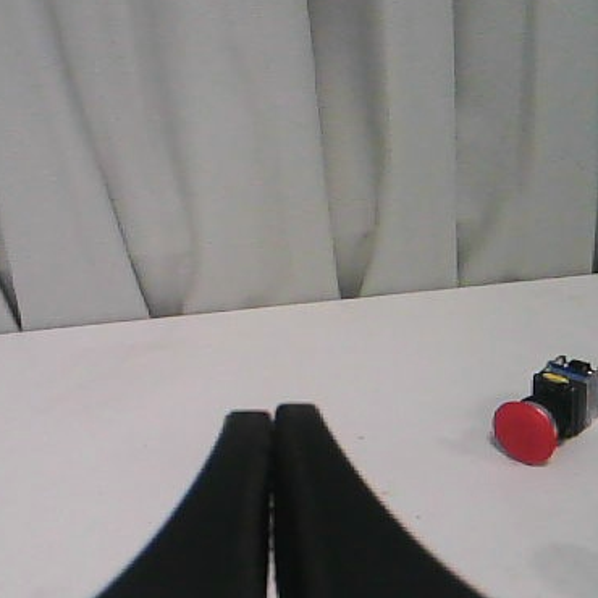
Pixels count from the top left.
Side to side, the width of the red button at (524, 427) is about 40 mm.
